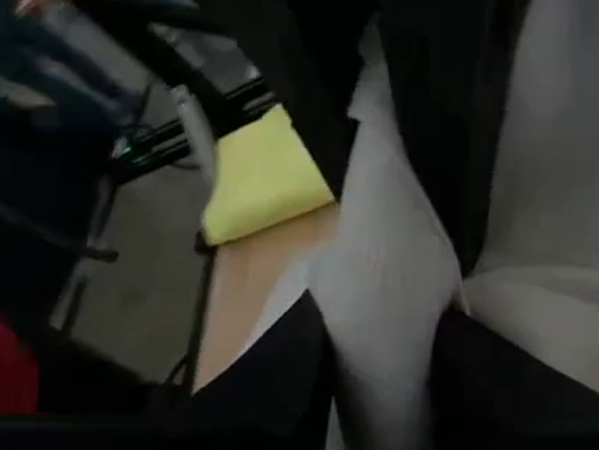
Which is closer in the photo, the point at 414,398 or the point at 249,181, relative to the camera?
the point at 414,398

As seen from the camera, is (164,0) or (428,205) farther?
(164,0)

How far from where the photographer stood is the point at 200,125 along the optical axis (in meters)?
0.663

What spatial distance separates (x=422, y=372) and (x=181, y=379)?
1.687ft

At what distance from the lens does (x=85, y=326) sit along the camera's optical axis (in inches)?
91.81

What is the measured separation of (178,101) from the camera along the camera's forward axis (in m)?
0.653

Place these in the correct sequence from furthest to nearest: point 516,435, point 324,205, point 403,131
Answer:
point 324,205
point 403,131
point 516,435

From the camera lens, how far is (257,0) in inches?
3.14

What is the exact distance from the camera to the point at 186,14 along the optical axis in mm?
566

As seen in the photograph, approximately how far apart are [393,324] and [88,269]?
273.1 cm

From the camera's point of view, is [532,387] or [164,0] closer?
[532,387]

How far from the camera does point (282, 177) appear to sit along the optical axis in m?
0.544

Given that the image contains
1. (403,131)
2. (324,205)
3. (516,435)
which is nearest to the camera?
(516,435)

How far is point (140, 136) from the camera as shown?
2.748 ft

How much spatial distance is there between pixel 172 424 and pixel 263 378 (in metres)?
0.033

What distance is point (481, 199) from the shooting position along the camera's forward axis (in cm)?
9.7

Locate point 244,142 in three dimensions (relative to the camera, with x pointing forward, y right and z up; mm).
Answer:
(622, -66, 100)

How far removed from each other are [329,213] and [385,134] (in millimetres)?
454

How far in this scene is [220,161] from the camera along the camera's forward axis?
633mm

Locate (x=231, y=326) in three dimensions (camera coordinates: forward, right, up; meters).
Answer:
(0.551, -0.072, -0.108)

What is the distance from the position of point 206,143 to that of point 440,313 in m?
0.605

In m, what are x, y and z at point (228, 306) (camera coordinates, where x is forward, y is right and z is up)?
(0.569, -0.077, -0.089)

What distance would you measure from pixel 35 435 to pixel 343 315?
0.057 meters
